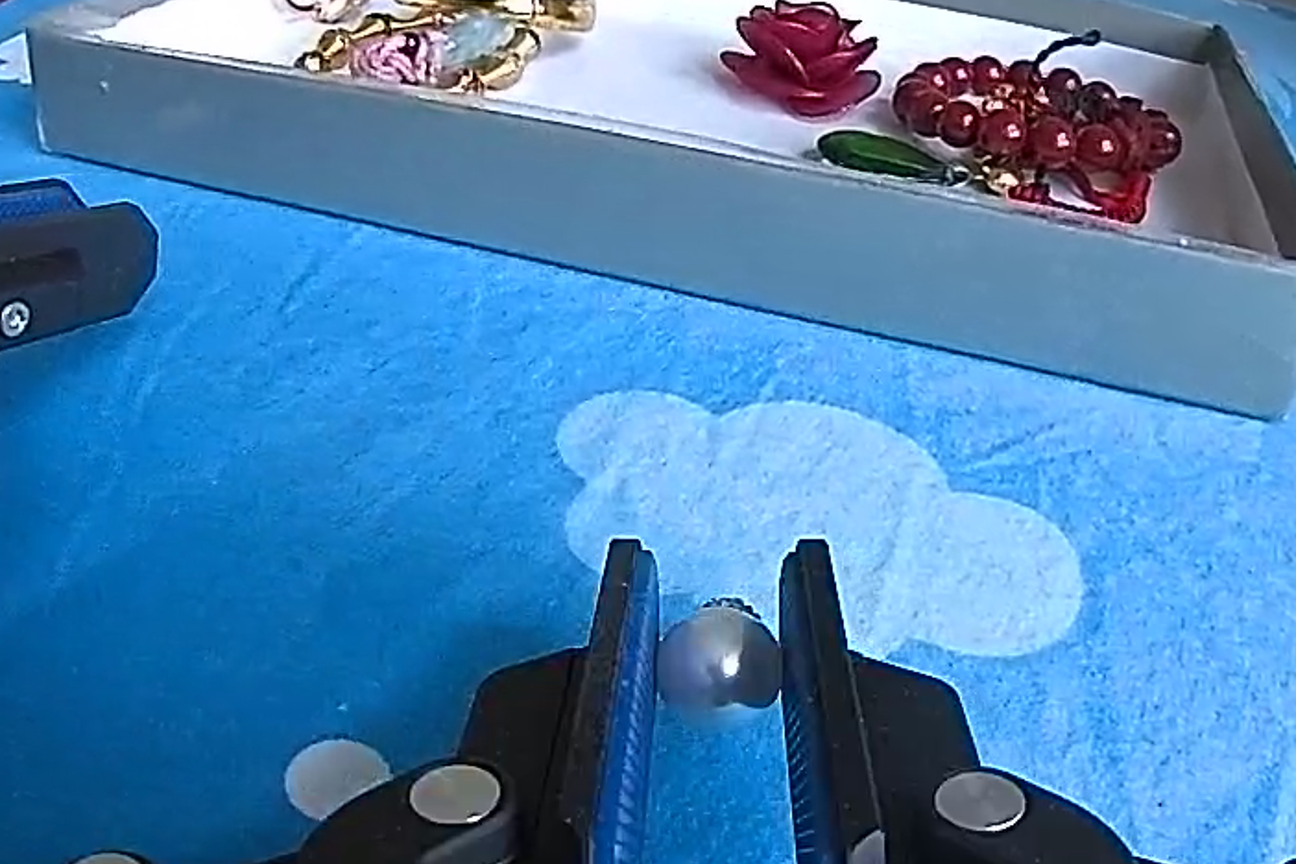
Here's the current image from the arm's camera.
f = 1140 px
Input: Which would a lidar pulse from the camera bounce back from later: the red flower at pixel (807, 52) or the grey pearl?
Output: The red flower.
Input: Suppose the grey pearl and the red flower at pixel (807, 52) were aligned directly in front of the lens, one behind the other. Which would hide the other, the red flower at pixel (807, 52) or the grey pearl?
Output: The grey pearl.
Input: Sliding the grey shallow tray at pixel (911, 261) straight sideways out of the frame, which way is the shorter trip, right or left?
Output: Right.
